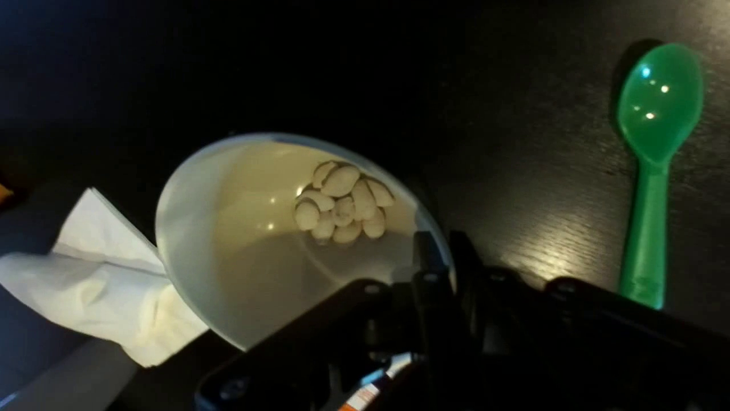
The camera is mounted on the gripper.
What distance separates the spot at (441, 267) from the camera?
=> The camera is separated from the spot at (441, 267) by 13 centimetres.
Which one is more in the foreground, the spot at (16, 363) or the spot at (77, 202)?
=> Between the spot at (77, 202) and the spot at (16, 363), the nearer to the camera turns out to be the spot at (77, 202).
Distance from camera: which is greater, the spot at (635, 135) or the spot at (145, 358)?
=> For the spot at (635, 135) versus the spot at (145, 358), the deeper object is the spot at (145, 358).
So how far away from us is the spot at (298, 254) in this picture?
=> Seen from the camera, the spot at (298, 254) lies at a depth of 23 centimetres.
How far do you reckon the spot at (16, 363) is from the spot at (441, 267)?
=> A string stretched from the spot at (16, 363) to the spot at (441, 267) would measure 76 centimetres.
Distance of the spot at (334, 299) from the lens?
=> Along the camera's viewing axis, the spot at (334, 299) is 11 centimetres out.
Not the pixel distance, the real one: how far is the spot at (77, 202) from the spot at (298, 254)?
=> The spot at (77, 202) and the spot at (298, 254) are 29 centimetres apart.
